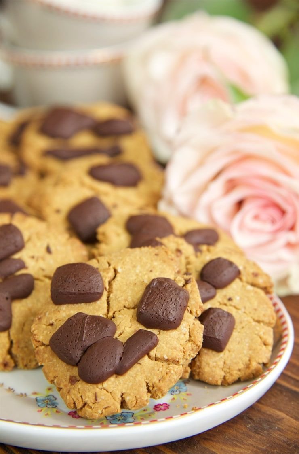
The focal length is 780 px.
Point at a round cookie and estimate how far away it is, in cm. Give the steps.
Pixel: (127, 318)
Opposite edges: (62, 395), (181, 274)
Apparent size = √((181 - 62)² + (395 - 274)²) = 170 px
Physical size ≈ 6.8 cm
Distance = focal length · physical size / apparent size = 780 · 6.8 / 170 = 31.2 cm
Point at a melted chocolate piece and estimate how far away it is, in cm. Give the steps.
Pixel: (81, 152)
Opposite edges: (44, 153), (120, 150)
Apparent size = √((120 - 44)² + (153 - 150)²) = 76 px
Physical size ≈ 4.4 cm
Distance = focal length · physical size / apparent size = 780 · 4.4 / 76 = 45.2 cm
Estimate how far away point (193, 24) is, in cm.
51.8
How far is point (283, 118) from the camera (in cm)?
38.2
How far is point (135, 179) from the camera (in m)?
0.427
